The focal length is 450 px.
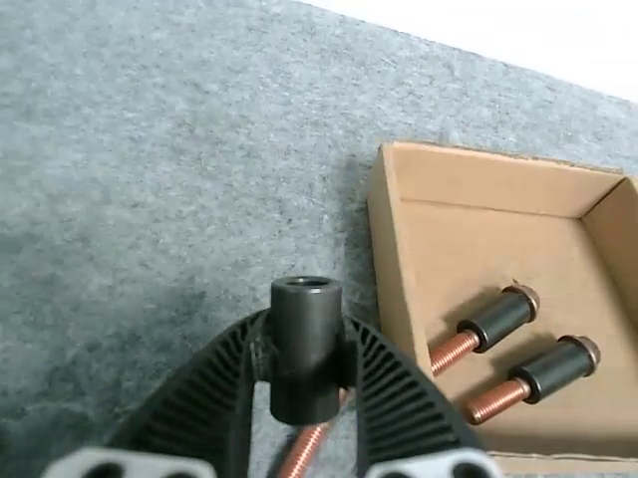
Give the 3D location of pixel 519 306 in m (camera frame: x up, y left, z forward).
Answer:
(-0.032, -0.089, 0.212)

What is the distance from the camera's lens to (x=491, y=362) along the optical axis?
207 mm

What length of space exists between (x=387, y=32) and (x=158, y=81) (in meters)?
0.21

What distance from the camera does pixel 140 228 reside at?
0.700ft

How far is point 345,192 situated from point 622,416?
0.17 meters

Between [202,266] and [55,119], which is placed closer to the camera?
[202,266]

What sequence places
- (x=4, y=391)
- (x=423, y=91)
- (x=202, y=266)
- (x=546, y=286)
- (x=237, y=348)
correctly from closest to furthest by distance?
(x=237, y=348) → (x=4, y=391) → (x=202, y=266) → (x=546, y=286) → (x=423, y=91)

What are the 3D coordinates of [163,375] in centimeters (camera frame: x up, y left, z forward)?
(-5.3, 6.4, 17.4)

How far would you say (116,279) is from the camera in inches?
7.68

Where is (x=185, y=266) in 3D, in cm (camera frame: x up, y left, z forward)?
(-1.2, 6.6, 20.6)

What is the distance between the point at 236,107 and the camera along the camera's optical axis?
285mm

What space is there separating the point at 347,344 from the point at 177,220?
137 millimetres

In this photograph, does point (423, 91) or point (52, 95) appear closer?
point (52, 95)

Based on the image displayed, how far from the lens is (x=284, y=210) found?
0.784 ft

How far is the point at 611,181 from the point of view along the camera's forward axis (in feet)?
0.85

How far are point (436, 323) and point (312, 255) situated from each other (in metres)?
0.07

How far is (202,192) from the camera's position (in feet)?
0.77

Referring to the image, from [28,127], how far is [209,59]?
125 mm

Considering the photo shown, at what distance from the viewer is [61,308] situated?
182 mm

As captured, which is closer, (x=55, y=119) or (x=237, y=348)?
(x=237, y=348)

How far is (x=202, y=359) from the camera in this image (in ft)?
0.33

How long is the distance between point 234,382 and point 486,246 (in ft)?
0.63

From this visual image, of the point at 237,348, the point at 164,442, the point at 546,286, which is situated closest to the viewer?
the point at 164,442
